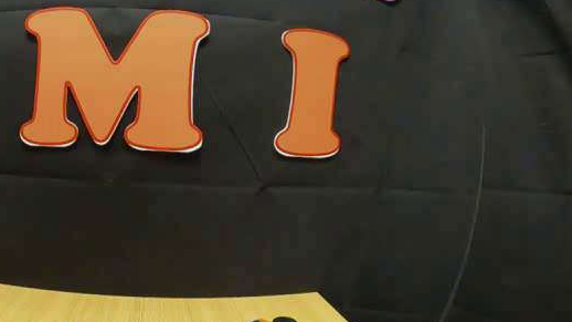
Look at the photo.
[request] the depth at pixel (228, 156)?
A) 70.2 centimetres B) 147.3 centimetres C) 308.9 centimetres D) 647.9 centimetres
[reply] A
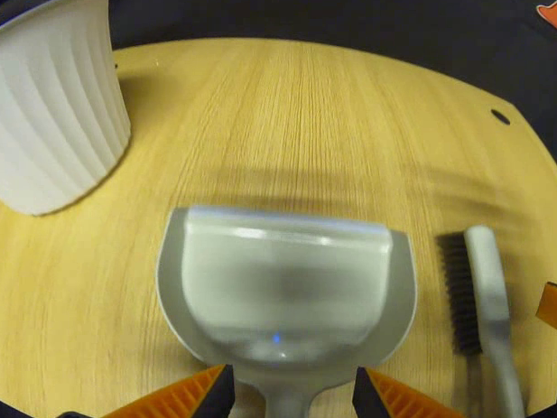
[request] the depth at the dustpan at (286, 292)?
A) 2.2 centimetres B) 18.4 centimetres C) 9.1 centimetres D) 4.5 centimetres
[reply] B
